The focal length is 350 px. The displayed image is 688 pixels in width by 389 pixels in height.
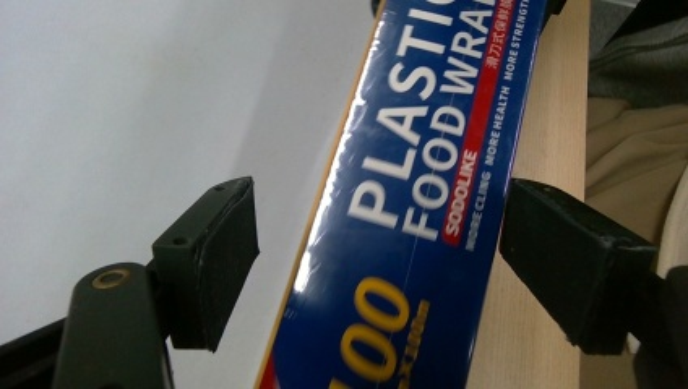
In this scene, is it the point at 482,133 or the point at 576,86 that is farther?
the point at 576,86

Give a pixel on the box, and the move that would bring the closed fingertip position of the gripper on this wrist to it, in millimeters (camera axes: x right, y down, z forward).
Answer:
(406,227), offset (7, 7, -15)

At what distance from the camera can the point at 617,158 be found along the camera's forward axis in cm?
23.4

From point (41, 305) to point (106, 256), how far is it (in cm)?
3.7

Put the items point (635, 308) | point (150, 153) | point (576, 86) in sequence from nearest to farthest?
point (635, 308) < point (150, 153) < point (576, 86)

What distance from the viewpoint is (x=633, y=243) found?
2.54 inches

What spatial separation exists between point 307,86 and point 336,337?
6.35 inches

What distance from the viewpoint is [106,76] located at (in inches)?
8.15

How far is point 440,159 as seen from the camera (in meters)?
0.101

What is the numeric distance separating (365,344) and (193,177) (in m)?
0.146

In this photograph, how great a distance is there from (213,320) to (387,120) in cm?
6.2

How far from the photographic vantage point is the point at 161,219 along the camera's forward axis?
18.9 cm

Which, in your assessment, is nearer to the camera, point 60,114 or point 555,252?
point 555,252

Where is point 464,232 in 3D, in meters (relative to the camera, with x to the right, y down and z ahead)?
(0.032, 0.010, 0.093)

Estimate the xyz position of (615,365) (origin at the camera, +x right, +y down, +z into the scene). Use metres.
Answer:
(0.152, 0.095, 0.195)

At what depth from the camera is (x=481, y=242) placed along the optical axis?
0.089 metres

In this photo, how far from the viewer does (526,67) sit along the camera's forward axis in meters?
0.106

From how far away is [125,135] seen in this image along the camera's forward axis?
0.199 m
